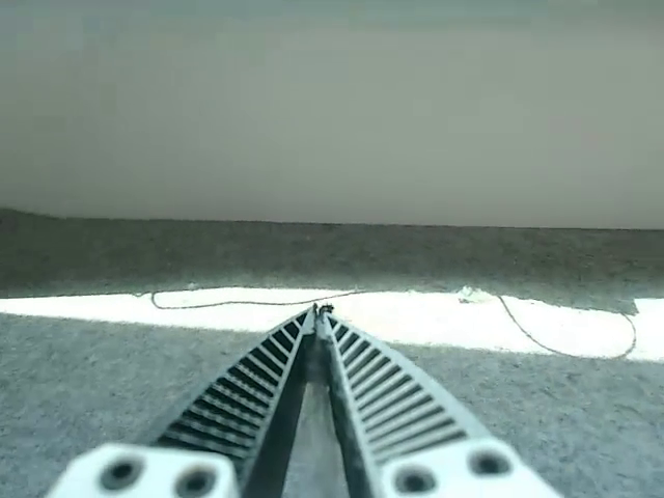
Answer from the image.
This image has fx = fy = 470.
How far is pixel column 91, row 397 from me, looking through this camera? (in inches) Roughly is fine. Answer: Roughly 13 in from the viewpoint.
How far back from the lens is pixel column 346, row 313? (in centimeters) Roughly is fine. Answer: Approximately 39 cm.
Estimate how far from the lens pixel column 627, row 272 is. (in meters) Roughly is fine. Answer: It's 0.44 m away.
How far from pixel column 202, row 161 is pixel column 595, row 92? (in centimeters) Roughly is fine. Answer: I'd say 38 cm.
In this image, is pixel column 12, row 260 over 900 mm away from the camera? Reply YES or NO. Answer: NO
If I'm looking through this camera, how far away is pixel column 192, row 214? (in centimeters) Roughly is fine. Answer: 53 cm or so.
